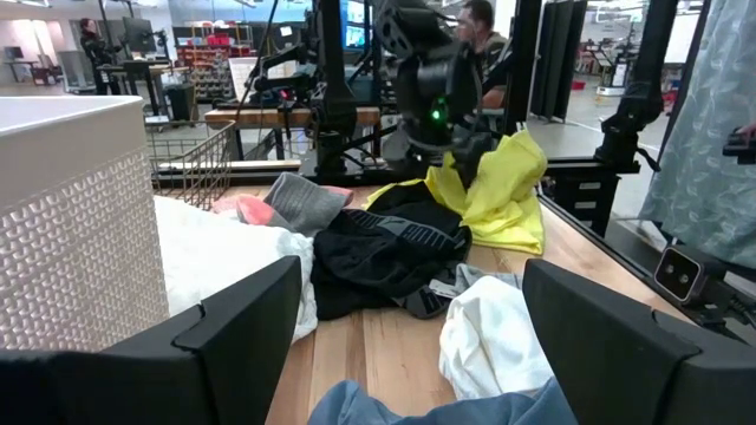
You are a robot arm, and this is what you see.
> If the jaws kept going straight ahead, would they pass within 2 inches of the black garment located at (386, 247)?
No.
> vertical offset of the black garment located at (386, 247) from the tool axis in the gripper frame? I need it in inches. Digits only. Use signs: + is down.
4.8
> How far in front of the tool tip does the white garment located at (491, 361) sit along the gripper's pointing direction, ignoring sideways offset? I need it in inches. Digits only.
4.8
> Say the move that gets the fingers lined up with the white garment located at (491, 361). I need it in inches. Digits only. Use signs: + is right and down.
(2.7, 5.2)
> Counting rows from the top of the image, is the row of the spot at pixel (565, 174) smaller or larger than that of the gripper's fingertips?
Smaller.
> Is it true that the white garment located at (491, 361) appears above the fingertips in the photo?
No.
